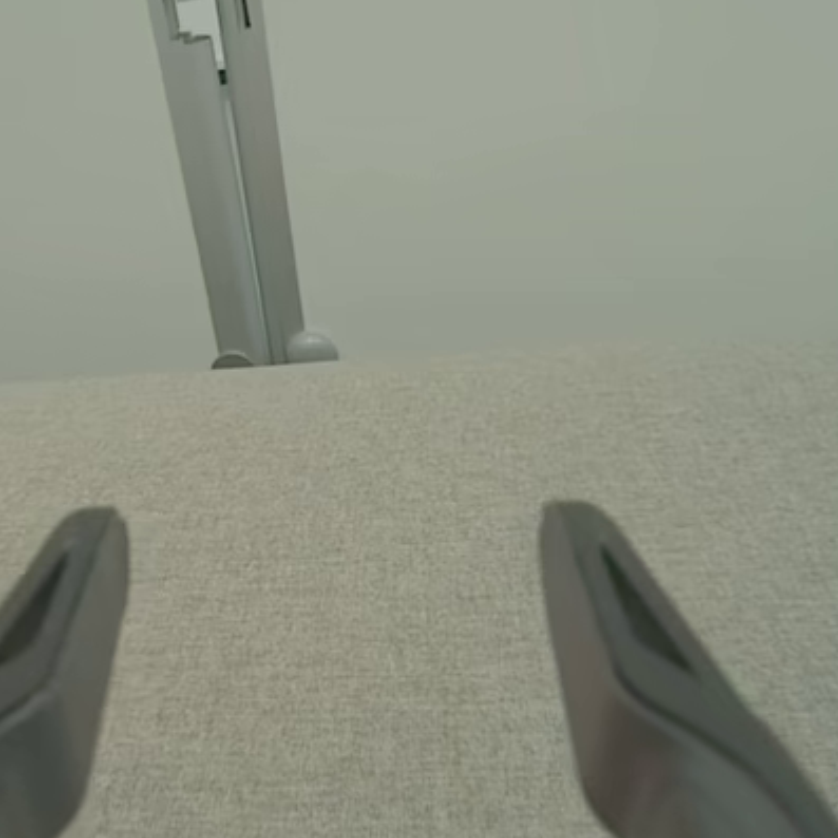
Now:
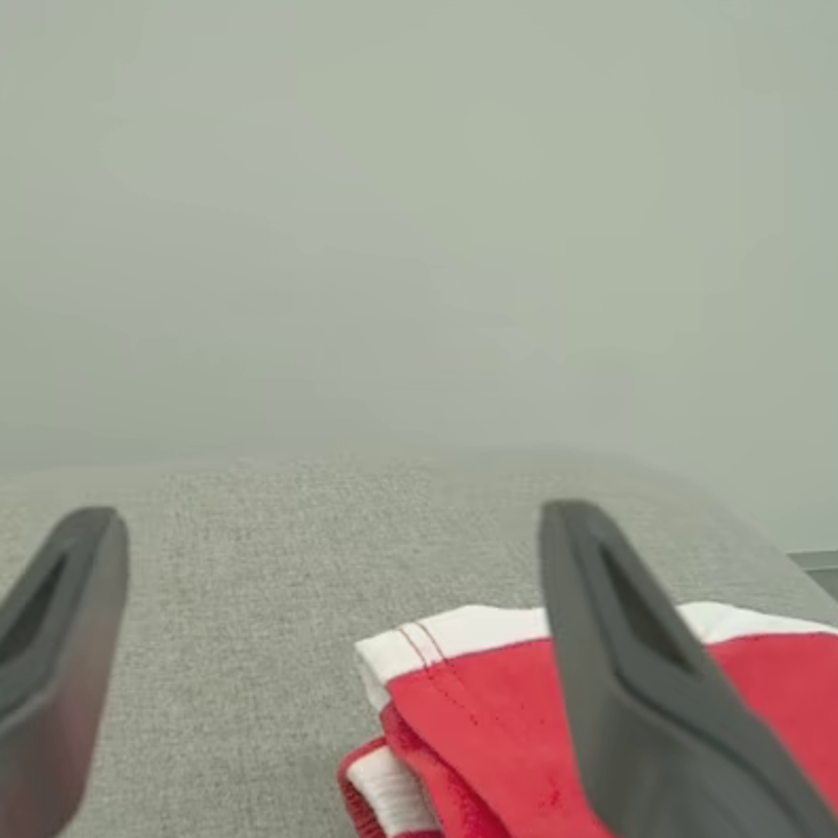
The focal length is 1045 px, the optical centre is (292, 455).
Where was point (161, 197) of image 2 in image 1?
[648, 107]
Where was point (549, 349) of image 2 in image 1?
out of view
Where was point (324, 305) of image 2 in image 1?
[805, 204]
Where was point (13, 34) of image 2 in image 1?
out of view
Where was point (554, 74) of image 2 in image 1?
out of view
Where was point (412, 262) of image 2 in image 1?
out of view
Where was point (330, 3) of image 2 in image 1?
out of view
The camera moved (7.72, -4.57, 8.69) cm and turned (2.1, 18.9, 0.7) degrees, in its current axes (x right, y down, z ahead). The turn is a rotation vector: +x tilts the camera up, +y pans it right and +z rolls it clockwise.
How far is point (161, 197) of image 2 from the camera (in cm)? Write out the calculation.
Same point in image 1: (648, 107)
Lens distortion: small
Corrected for the turn = (648, 107) rotated by (-2.1, -18.9, -0.7) degrees = (285, 164)
Disparity in x = 285 - 161 = 124 px
Pixels from centre = 285 - 292 = -7 px
Depth = (focal length * move right - pixels from centre * move ahead) / disparity = (1045 * 7.72 - (-7) * 8.69) / 124 = (8067.4 - (-60.83)) / 124 = 8128.23 / 124 = 65.6 cm
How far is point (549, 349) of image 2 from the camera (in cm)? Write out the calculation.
Same point in image 1: out of view, so can't triangulate
Estimated depth: about 73.7 cm
